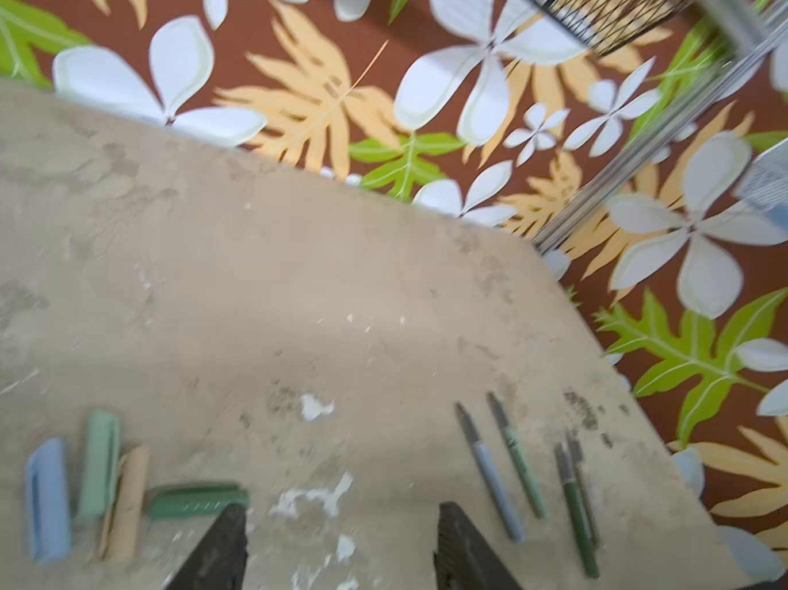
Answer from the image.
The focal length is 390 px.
Check the distance from my fingertips to the dark green cap. -> Around 17.4 centimetres.
